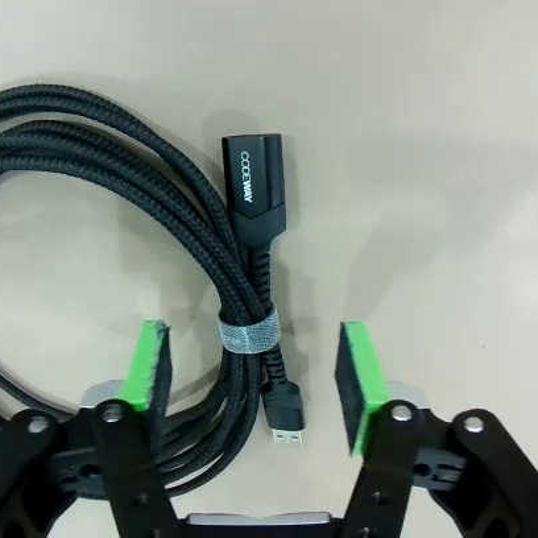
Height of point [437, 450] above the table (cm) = 7.5
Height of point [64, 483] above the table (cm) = 7.7
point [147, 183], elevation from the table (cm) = 1.9
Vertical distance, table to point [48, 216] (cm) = 0.0
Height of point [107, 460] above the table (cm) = 7.9
